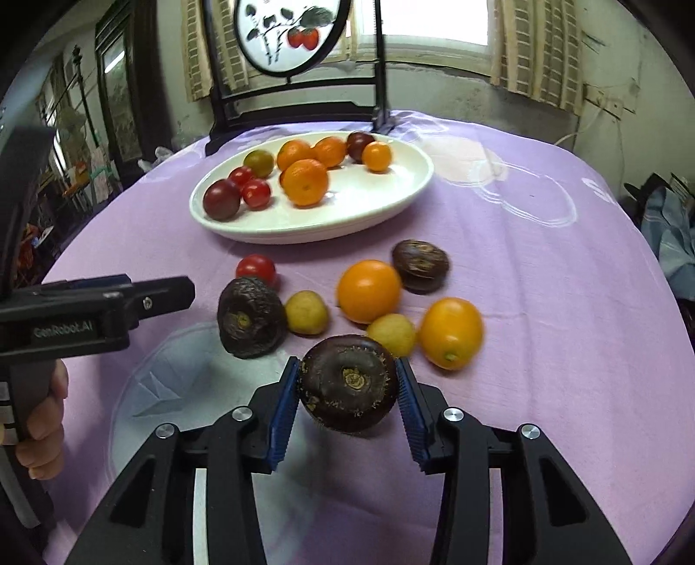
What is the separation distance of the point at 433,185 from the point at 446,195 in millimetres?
23

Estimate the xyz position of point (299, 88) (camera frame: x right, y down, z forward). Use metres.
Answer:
(-0.088, -0.371, 0.367)

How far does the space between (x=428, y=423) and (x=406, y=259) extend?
0.12 m

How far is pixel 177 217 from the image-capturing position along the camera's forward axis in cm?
27.3

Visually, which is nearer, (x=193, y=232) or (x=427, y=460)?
(x=427, y=460)

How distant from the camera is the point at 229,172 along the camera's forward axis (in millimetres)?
292

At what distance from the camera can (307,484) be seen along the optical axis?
10.5cm

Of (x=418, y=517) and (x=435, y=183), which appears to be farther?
(x=435, y=183)

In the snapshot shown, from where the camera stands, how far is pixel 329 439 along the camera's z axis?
120mm

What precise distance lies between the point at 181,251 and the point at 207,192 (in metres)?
0.07

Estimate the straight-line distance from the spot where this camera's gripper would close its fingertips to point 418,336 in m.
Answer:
0.04

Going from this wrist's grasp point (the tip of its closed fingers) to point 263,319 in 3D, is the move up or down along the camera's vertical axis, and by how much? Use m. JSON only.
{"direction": "up", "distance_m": 0.024}

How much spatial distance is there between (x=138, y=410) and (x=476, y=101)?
3.843ft

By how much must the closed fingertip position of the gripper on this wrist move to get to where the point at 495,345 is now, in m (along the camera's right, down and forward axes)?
(0.090, -0.006, 0.017)

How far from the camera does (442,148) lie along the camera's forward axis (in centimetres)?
33.2

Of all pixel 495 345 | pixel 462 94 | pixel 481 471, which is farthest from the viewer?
pixel 462 94

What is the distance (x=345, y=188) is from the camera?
266 mm

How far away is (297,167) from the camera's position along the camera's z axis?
22.1cm

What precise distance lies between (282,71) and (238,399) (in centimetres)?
52.0

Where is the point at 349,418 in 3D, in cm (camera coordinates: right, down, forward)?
(0.0, 4.8, 9.8)

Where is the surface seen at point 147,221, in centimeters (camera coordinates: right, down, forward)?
(-27.7, -10.3, 28.1)

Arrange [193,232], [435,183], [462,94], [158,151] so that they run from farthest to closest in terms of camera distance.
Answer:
[158,151] → [462,94] → [435,183] → [193,232]

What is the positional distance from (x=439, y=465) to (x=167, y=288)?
138mm

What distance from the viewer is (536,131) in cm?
68.9

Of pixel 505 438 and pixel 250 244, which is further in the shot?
pixel 250 244

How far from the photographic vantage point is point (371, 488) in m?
0.10

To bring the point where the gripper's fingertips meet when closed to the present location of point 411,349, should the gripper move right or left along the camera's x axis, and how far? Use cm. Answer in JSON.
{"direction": "right", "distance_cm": 3.2}
